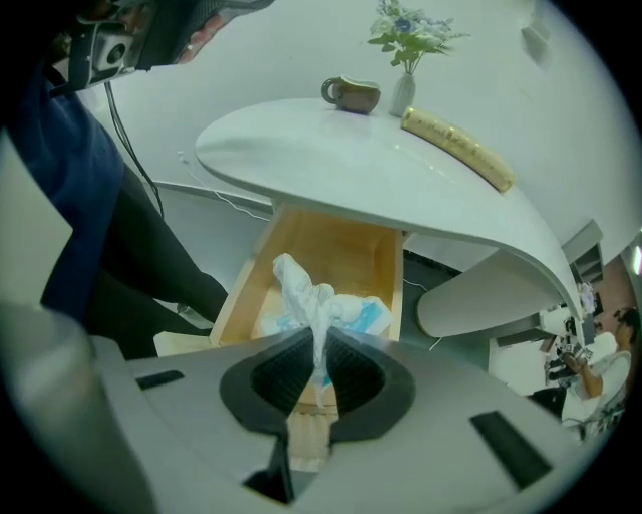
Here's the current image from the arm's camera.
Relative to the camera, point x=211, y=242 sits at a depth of 930 millimeters.
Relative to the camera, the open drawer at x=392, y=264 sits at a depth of 230 millimeters.
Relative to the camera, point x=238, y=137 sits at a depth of 137 millimeters.
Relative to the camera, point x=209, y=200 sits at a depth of 1119 millimeters.
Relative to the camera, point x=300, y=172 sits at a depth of 99 millimeters.
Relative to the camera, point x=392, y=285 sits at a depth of 207 millimeters.
